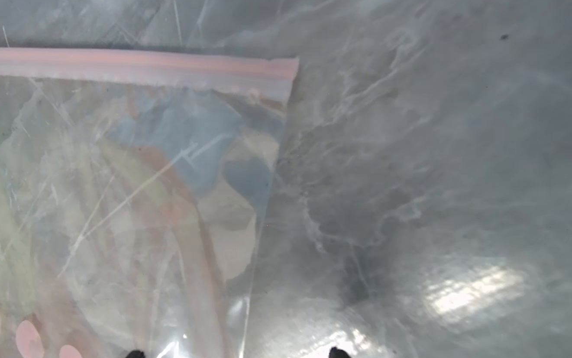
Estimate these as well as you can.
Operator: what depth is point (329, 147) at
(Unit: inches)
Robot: 4.5
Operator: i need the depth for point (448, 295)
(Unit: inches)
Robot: 4.4
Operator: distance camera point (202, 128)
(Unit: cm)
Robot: 12.3
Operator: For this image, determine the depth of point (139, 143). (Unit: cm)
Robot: 13.0
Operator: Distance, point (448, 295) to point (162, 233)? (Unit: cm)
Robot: 11.8
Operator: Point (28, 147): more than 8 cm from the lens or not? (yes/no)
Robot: Yes.
